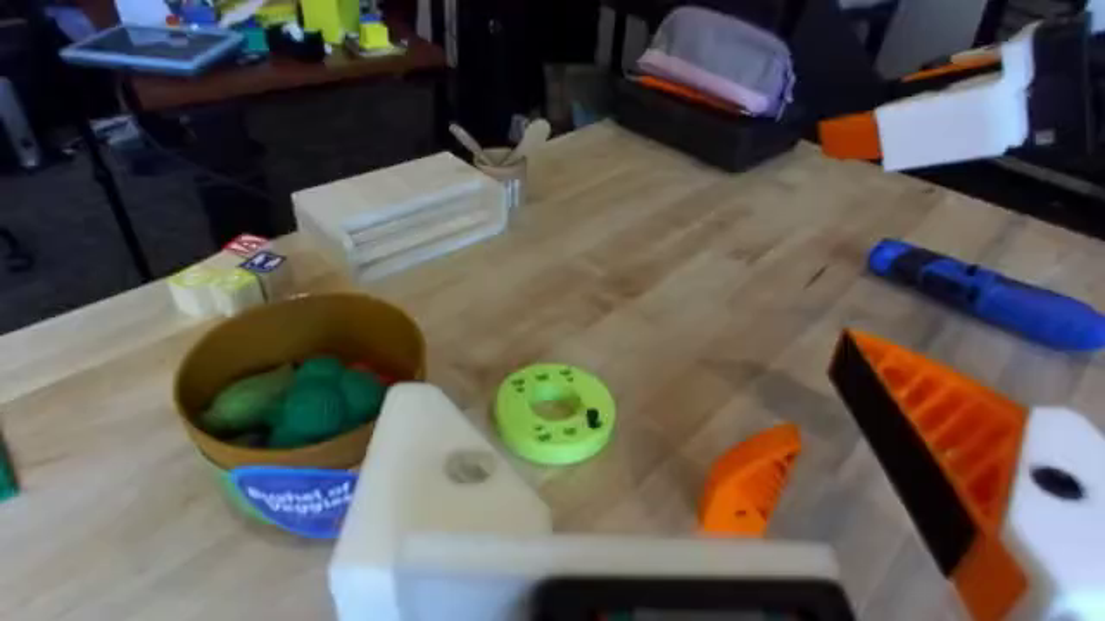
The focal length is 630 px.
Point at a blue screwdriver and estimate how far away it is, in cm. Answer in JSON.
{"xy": [985, 295], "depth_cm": 59.2}
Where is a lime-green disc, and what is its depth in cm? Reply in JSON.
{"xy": [553, 411], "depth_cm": 46.8}
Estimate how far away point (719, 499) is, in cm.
38.4
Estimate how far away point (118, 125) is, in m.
2.74
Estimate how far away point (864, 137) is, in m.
0.35
